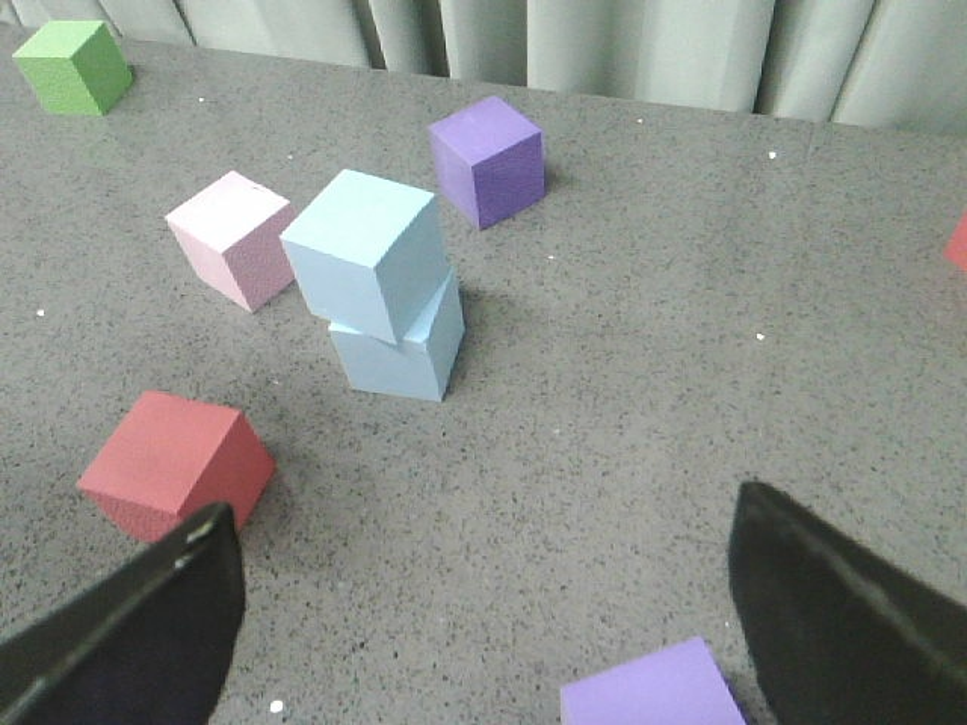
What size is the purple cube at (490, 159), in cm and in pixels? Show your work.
True size ≈ 8.5 cm
Edge pixels: (440, 185), (542, 134)
Size in pixels = √((542 − 440)² + (185 − 134)²) = 114 px
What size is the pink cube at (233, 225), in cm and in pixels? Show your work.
True size ≈ 8.3 cm
Edge pixels: (207, 188), (279, 290)
Size in pixels = √((279 − 207)² + (290 − 188)²) = 125 px
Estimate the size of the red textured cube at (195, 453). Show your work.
True size ≈ 8.8 cm
Edge pixels: (136, 537), (228, 408)
Size in pixels = √((228 − 136)² + (537 − 408)²) = 158 px
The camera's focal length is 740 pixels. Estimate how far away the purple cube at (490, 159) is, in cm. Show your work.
Distance = focal length × true size ÷ size in pixels = 740 × 8.5 ÷ 114 = 55.2 cm
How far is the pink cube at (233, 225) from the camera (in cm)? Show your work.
Distance = focal length × true size ÷ size in pixels = 740 × 8.3 ÷ 125 = 49.1 cm
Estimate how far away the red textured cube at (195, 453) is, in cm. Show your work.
Distance = focal length × true size ÷ size in pixels = 740 × 8.8 ÷ 158 = 41.2 cm
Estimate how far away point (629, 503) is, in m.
0.403
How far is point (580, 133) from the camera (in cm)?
61.3
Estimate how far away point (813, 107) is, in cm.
59.2
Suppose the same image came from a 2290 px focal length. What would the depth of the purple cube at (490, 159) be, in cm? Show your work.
Distance = focal length × true size ÷ size in pixels = 2290 × 8.5 ÷ 114 = 170.7 cm
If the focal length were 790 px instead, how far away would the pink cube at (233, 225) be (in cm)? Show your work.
Distance = focal length × true size ÷ size in pixels = 790 × 8.3 ÷ 125 = 52.5 cm
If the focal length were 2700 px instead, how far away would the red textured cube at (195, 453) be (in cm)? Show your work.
Distance = focal length × true size ÷ size in pixels = 2700 × 8.8 ÷ 158 = 150.4 cm
